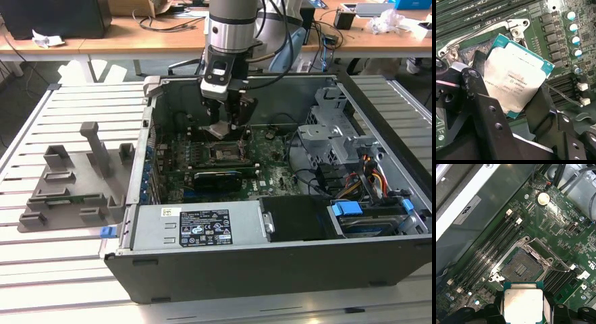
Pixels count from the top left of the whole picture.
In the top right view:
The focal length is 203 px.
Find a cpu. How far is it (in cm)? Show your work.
Location: (516, 78)
Endpoints: (485, 63), (535, 93)
Size in pixels = √((535 − 485)² + (93 − 63)²) = 58 px
Actual size ≈ 4.3 cm
Depth = focal length × actual size ÷ size in pixels = 203 × 4.3 ÷ 58 = 15.0 cm
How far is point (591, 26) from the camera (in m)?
0.216
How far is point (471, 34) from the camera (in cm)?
20.8
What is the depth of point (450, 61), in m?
0.223
